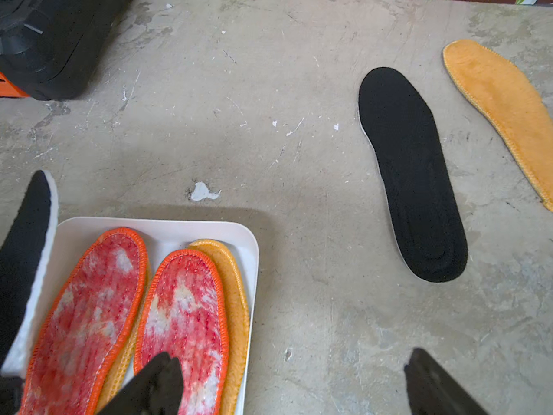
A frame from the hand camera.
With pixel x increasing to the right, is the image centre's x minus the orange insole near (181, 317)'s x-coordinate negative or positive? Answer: Positive
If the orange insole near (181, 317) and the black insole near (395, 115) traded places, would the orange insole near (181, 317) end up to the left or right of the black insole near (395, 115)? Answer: Right
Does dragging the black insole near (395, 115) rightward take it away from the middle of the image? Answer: Yes
